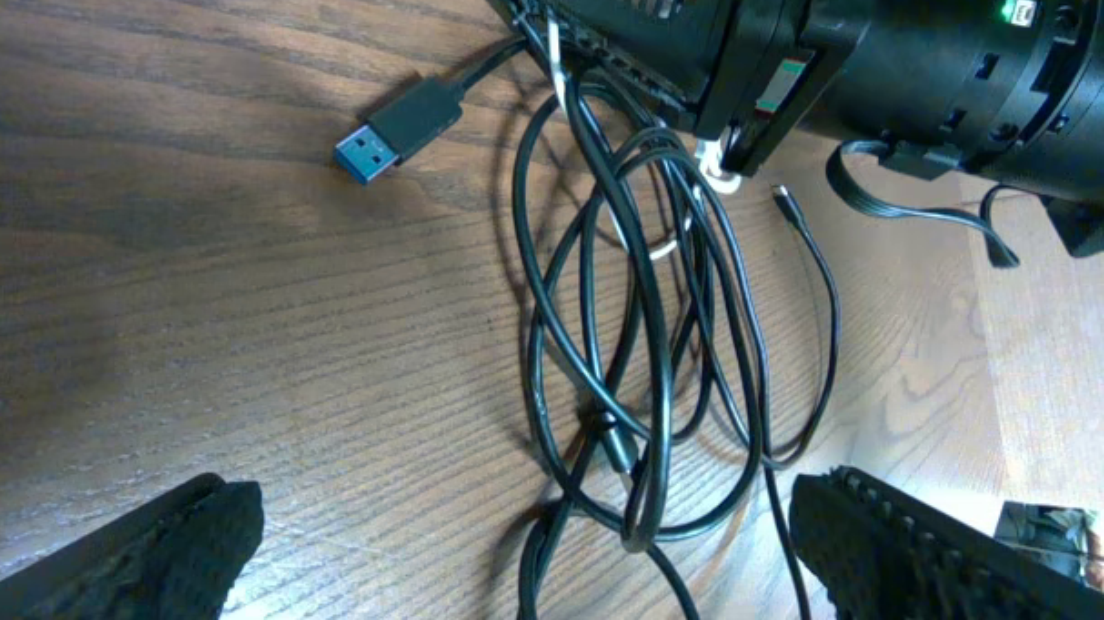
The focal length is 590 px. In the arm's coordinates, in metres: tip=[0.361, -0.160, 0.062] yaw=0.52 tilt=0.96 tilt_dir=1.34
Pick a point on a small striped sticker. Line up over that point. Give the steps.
Small striped sticker: at (781, 90)
Going straight down, the gripper lands at: (320, 466)
Offset right in the picture ≈ 0.080 m
Offset up in the picture ≈ 0.099 m
Picture right, in the arm's axes = (cos(yaw), sin(yaw)) = (cos(0.52), sin(0.52)) = (0.868, 0.497)
Picture up, in the arm's axes = (-sin(yaw), cos(yaw)) = (-0.497, 0.868)
Move = offset right * picture right + offset up * picture up = 0.080 * (0.868, 0.497) + 0.099 * (-0.497, 0.868) = (0.020, 0.126) m
New position = tip + move = (0.361, -0.160) + (0.020, 0.126) = (0.381, -0.034) m
Distance to move = sqrt(0.020^2 + 0.126^2) = 0.128 m
Already lined up (within 0.02 m)? 0.128 >= 0.02, so no
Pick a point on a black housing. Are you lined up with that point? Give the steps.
Black housing: at (886, 57)
Going straight down, the gripper lands at: (320, 466)
Offset right in the picture ≈ 0.089 m
Offset up in the picture ≈ 0.103 m
Picture right, in the arm's axes = (cos(yaw), sin(yaw)) = (cos(0.52), sin(0.52)) = (0.868, 0.497)
Picture up, in the arm's axes = (-sin(yaw), cos(yaw)) = (-0.497, 0.868)
Move = offset right * picture right + offset up * picture up = 0.089 * (0.868, 0.497) + 0.103 * (-0.497, 0.868) = (0.026, 0.134) m
New position = tip + move = (0.361, -0.160) + (0.026, 0.134) = (0.387, -0.026) m
Distance to move = sqrt(0.026^2 + 0.134^2) = 0.136 m
Lined up (within 0.02 m)? 0.136 >= 0.02, so no
